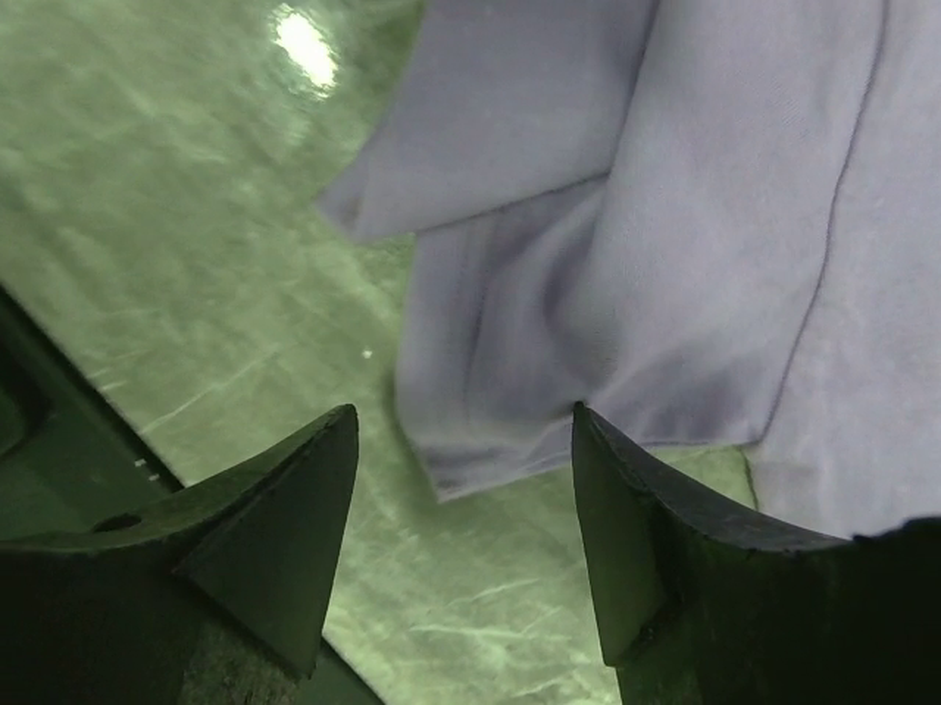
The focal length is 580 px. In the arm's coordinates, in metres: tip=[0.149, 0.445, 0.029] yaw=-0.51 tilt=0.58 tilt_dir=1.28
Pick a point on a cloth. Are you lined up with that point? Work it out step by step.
Cloth: at (671, 204)
Spot straight below the gripper: (466, 411)
Error right in the image ~ 0.048 m
Error up in the image ~ 0.056 m
Image right, in the arm's axes = (cos(yaw), sin(yaw)) = (cos(-0.51), sin(-0.51)) = (0.873, -0.488)
Image up, in the arm's axes = (-sin(yaw), cos(yaw)) = (0.488, 0.873)
Move = error right * image right + error up * image up = 0.048 * (0.873, -0.488) + 0.056 * (0.488, 0.873) = (0.069, 0.025) m
Target = tip + move = (0.149, 0.445) + (0.069, 0.025) = (0.218, 0.470) m
Length of the move = sqrt(0.069**2 + 0.025**2) = 0.073 m
Lined up (within 0.02 m)? 0.073 >= 0.02, so no
